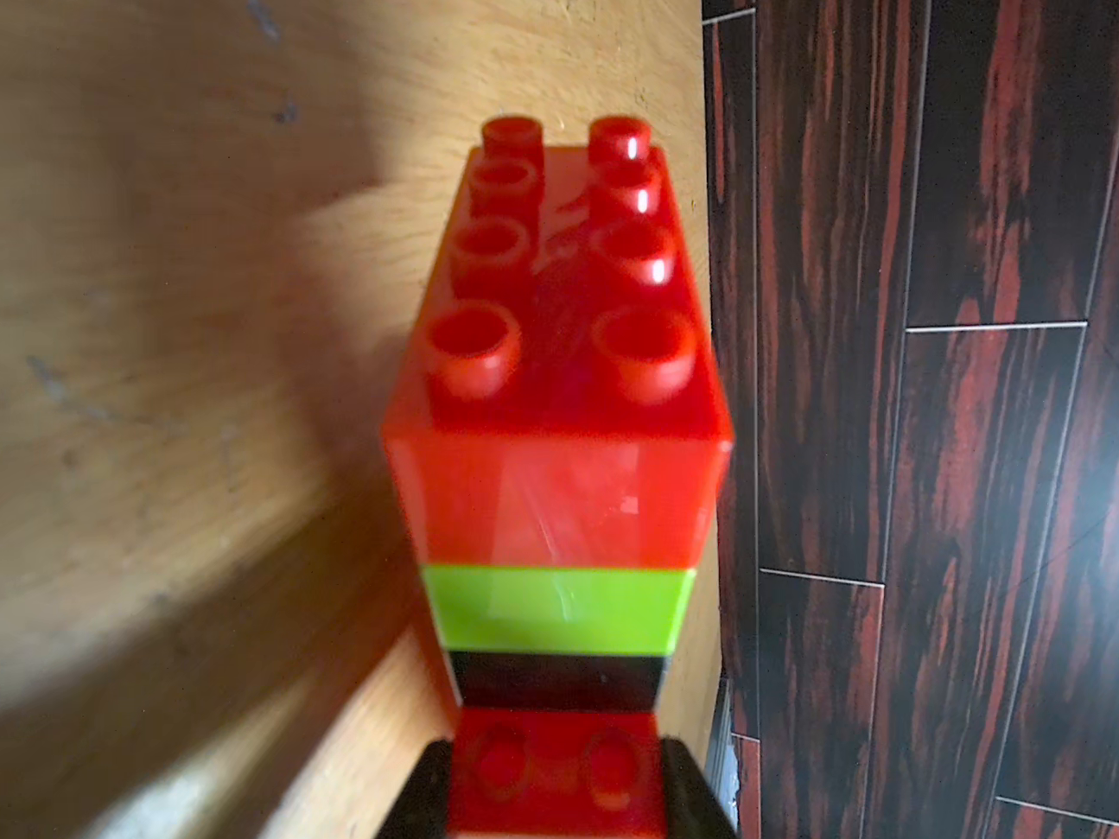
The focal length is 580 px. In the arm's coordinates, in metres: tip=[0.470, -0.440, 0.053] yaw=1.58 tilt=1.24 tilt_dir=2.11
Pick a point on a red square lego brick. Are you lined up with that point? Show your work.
Red square lego brick: pixel (560, 417)
Going straight down, the gripper lands at: (542, 763)
Gap right in the image: about -0.037 m, after correcting for the viewing angle (in raw pixels, the point is right of the landing spot)
Gap up in the image: about 0.050 m
Image right, in the arm's axes = (cos(yaw), sin(yaw)) = (cos(1.58), sin(1.58)) = (-0.009, 1.000)
Image up, in the arm's axes = (-sin(yaw), cos(yaw)) = (-1.000, -0.009)
Move = gap right * image right + gap up * image up = -0.037 * (-0.009, 1.000) + 0.050 * (-1.000, -0.009) = (-0.050, -0.037) m
Goal = tip + move = (0.470, -0.440) + (-0.050, -0.037) = (0.420, -0.477) m
Distance to move = sqrt((-0.050)^2 + (-0.037)^2) = 0.062 m
Lined up (within 0.02 m)? 0.062 >= 0.02, so no
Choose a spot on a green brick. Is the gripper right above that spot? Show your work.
Green brick: pixel (502, 608)
Going straight down, the gripper lands at: (542, 763)
Gap right in the image: about -0.021 m
Gap up in the image: about 0.029 m
Image right, in the arm's axes = (cos(yaw), sin(yaw)) = (cos(1.58), sin(1.58)) = (-0.009, 1.000)
Image up, in the arm's axes = (-sin(yaw), cos(yaw)) = (-1.000, -0.009)
Move = gap right * image right + gap up * image up = -0.021 * (-0.009, 1.000) + 0.029 * (-1.000, -0.009) = (-0.029, -0.021) m
Goal = tip + move = (0.470, -0.440) + (-0.029, -0.021) = (0.441, -0.461) m
Distance to move = sqrt((-0.029)^2 + (-0.021)^2) = 0.036 m
Lined up (within 0.02 m)? 0.036 >= 0.02, so no
